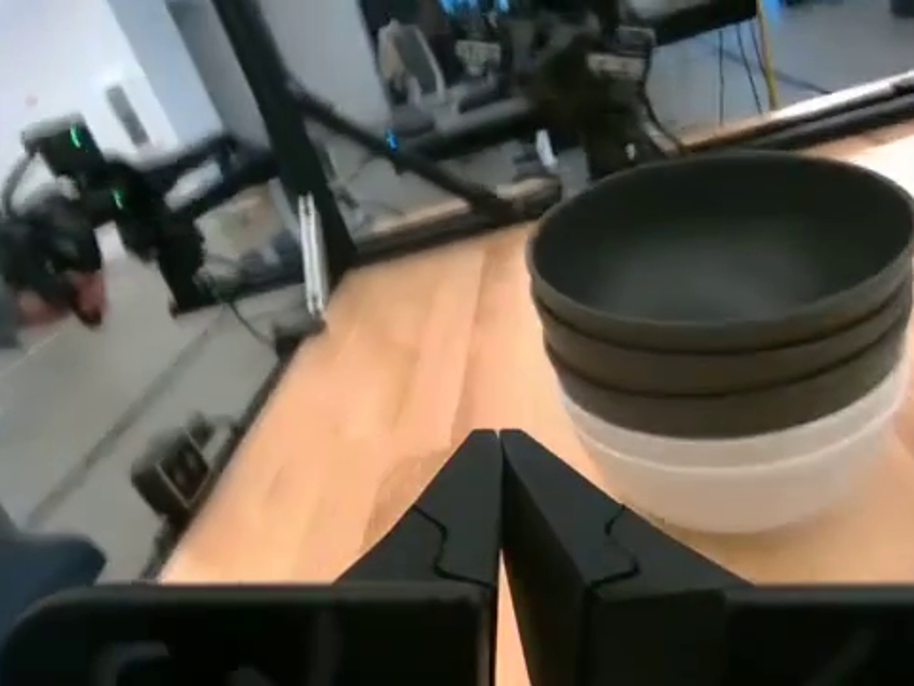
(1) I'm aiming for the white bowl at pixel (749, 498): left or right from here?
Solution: right
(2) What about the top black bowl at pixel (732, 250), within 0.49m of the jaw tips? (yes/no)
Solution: yes
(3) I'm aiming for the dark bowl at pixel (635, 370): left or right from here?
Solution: right
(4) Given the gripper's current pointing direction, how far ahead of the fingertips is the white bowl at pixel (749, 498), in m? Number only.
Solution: 0.114
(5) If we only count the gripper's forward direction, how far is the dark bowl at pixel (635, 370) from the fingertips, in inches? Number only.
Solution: 4.8
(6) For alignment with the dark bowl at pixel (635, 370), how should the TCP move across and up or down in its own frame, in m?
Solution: right: 0.060; down: 0.035
